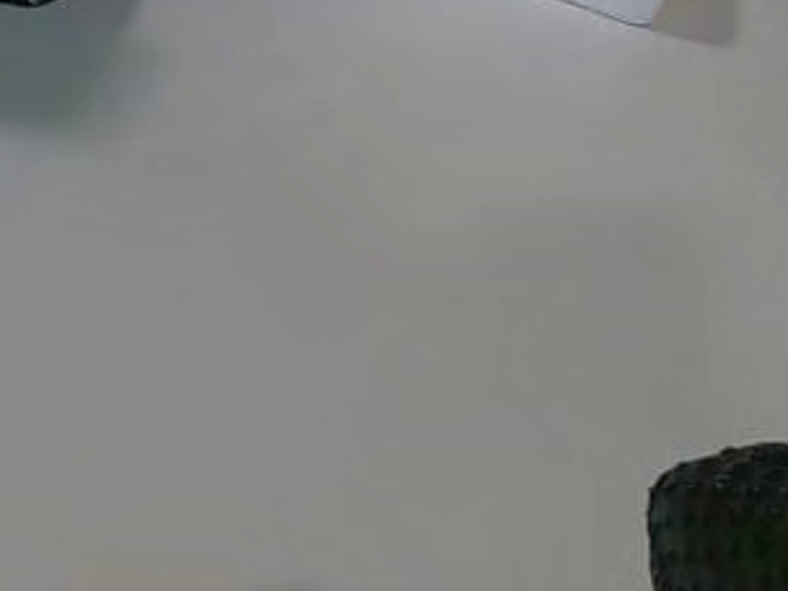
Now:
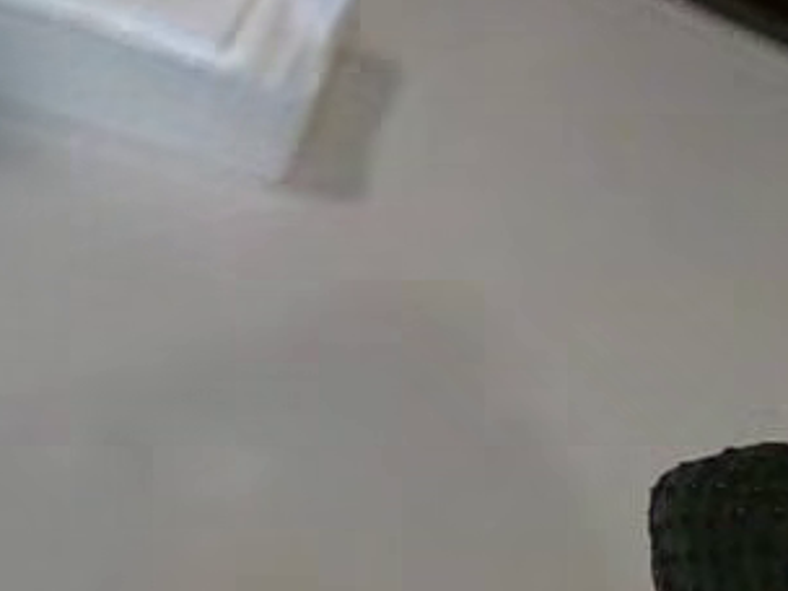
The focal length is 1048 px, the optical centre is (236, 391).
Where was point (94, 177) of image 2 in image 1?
[459, 6]
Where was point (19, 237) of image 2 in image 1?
[391, 57]
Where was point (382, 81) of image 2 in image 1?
out of view
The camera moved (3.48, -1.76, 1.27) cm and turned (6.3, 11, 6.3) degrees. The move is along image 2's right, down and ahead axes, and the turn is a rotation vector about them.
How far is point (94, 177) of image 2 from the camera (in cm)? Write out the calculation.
In image 1: (459, 6)
Lens distortion: small
Corrected for the turn = (459, 6) rotated by (-6.3, -11, -6.3) degrees = (216, 128)
Parallax in x = 216 - 94 = 122 px
Pixels from centre = 216 - 236 = -20 px
Depth = (focal length × move right - pixels from centre × move ahead) / parallax = (1048 × 3.48 - (-20) × 1.27) / 122 = (3647.04 - (-25.4)) / 122 = 3672.44 / 122 = 30.1 cm
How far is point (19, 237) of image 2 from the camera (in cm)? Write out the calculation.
In image 1: (391, 57)
Lens distortion: small
Corrected for the turn = (391, 57) rotated by (-6.3, -11, -6.3) degrees = (157, 178)
Parallax in x = 157 - 19 = 138 px
Pixels from centre = 157 - 236 = -79 px
Depth = (focal length × move right - pixels from centre × move ahead) / parallax = (1048 × 3.48 - (-79) × 1.27) / 138 = (3647.04 - (-100.33)) / 138 = 3747.37 / 138 = 27.2 cm
